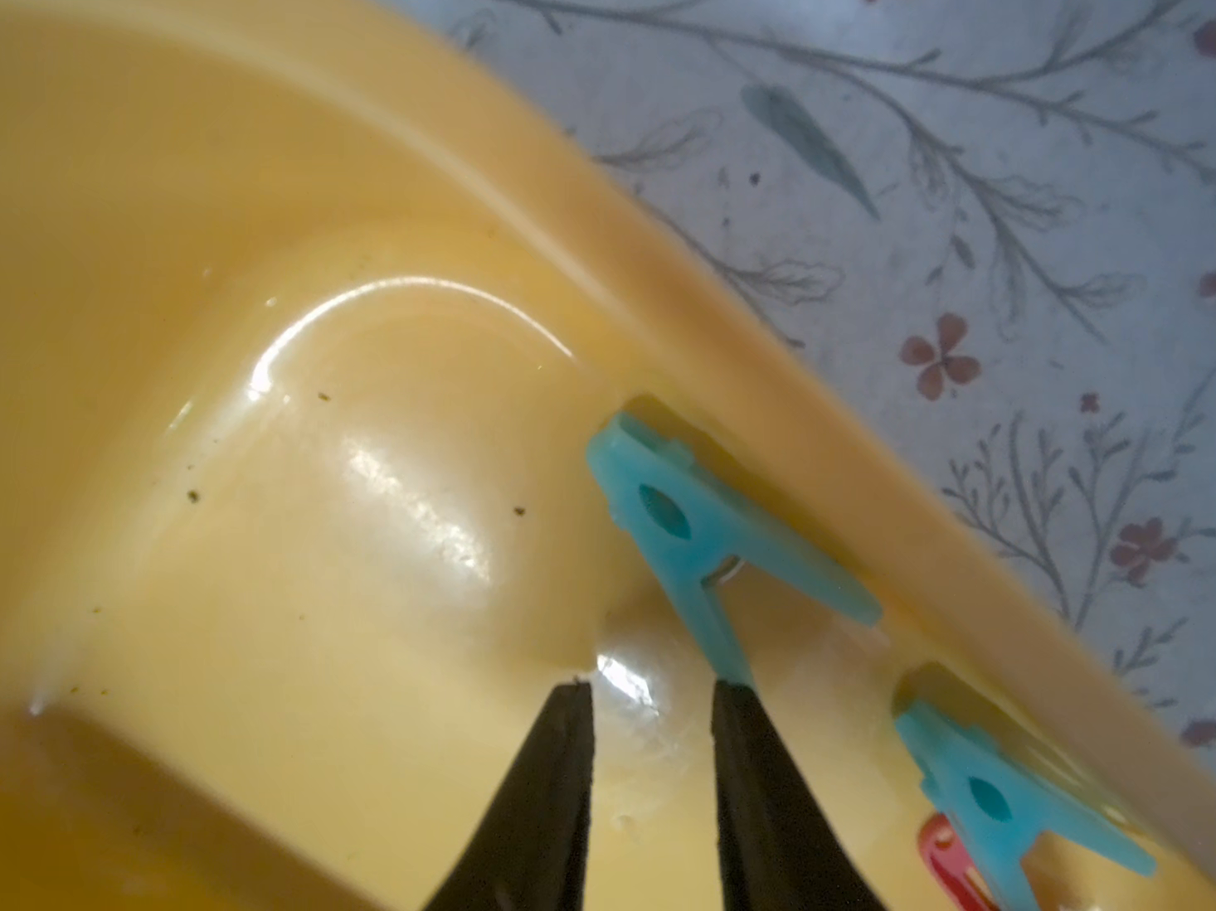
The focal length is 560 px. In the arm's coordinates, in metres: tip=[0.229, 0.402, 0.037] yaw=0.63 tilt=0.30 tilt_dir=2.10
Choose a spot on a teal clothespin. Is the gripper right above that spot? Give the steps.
Teal clothespin: at (697, 529)
Where the gripper would land: (651, 670)
Offset right in the picture ≈ 0.006 m
Offset up in the picture ≈ 0.032 m
Picture right, in the arm's axes = (cos(yaw), sin(yaw)) = (cos(0.63), sin(0.63)) = (0.808, 0.589)
Picture up, in the arm's axes = (-sin(yaw), cos(yaw)) = (-0.589, 0.808)
Move = offset right × picture right + offset up × picture up = 0.006 × (0.808, 0.589) + 0.032 × (-0.589, 0.808) = (-0.014, 0.029) m
New position = tip + move = (0.229, 0.402) + (-0.014, 0.029) = (0.215, 0.431) m
Distance to move = √((-0.014)² + 0.029²) = 0.032 m
Lined up (within 0.02 m)? 0.032 ≥ 0.02, so no
